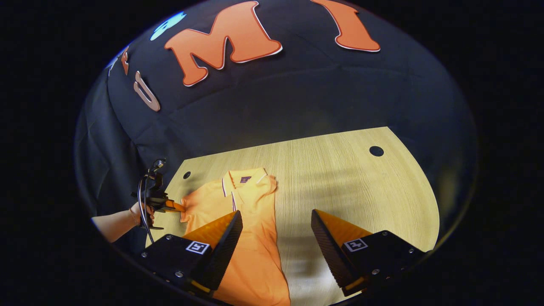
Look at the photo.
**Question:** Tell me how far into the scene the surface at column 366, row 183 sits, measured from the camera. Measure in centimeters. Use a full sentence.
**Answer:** In camera coordinates, the surface at column 366, row 183 has a depth of 32.0 centimeters.

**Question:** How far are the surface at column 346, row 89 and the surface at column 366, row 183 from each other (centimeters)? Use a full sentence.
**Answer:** The direct distance between the surface at column 346, row 89 and the surface at column 366, row 183 works out to 33.7 centimeters.

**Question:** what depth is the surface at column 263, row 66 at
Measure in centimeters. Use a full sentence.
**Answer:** The range from the camera to the surface at column 263, row 66 is 31.2 centimeters.

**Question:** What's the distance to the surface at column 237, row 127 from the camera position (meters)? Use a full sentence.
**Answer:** Along the camera's viewing axis, the surface at column 237, row 127 is 0.519 meters out.

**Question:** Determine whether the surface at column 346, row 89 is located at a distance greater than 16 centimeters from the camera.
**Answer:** yes

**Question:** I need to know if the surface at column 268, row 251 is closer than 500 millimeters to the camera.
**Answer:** yes

